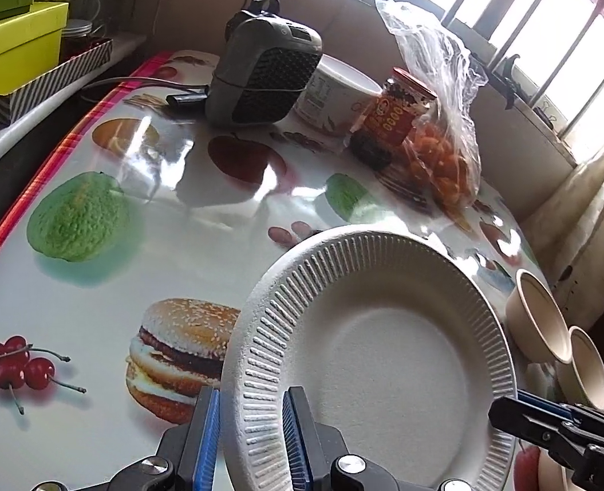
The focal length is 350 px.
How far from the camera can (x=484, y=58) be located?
0.619 meters

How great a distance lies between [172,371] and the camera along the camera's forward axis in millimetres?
179

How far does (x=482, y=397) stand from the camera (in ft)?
0.546

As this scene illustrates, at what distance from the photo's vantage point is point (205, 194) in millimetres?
286

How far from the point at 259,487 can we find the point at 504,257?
21.56 inches

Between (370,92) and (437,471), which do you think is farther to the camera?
(370,92)

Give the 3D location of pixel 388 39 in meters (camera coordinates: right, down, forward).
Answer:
(0.176, -0.400, 0.584)

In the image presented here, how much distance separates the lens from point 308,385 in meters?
0.136

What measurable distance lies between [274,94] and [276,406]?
325 millimetres

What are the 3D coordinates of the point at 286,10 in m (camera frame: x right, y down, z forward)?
(-0.009, -0.439, 0.552)

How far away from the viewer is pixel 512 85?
63.5cm

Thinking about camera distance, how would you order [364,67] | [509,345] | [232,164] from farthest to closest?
[364,67] > [509,345] > [232,164]

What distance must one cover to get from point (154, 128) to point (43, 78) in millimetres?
149

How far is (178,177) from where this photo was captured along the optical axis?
287 mm

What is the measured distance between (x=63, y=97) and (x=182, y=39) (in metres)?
0.315

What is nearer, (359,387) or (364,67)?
(359,387)

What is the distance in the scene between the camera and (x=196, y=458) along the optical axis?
7.1cm

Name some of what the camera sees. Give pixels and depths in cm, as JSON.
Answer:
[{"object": "red-labelled jar", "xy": [388, 119], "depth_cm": 42.7}, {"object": "fruit-print table", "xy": [79, 325], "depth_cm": 16.9}, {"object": "grey fan", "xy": [262, 73], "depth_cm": 32.0}, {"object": "white tub", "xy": [336, 90], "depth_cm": 43.0}, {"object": "white paper plate", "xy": [394, 360], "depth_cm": 15.7}]
